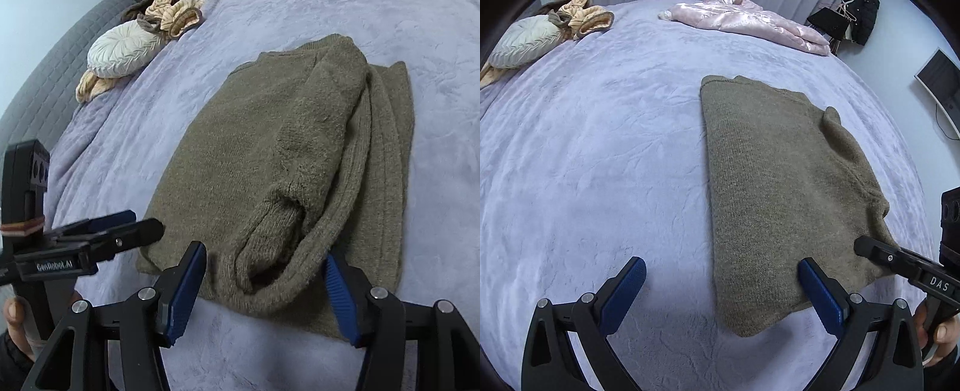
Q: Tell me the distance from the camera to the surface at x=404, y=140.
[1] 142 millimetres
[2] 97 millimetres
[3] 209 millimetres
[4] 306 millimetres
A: 1
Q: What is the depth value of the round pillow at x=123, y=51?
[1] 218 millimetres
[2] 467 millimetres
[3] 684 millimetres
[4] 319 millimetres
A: 3
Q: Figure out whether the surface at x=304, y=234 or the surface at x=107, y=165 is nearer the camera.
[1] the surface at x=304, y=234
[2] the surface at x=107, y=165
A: 1
